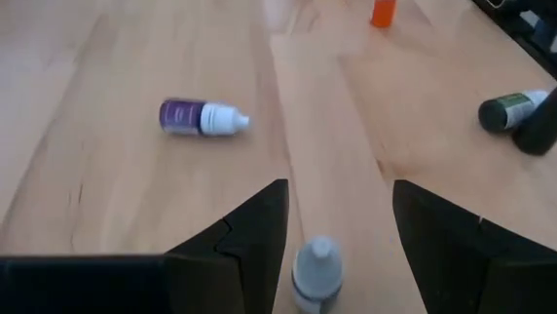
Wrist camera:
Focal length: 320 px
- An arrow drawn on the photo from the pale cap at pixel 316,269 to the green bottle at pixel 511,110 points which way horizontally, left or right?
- Right
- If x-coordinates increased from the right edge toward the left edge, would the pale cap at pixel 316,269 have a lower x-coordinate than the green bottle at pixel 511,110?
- No
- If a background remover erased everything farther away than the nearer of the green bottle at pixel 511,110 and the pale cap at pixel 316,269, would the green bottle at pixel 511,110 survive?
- No
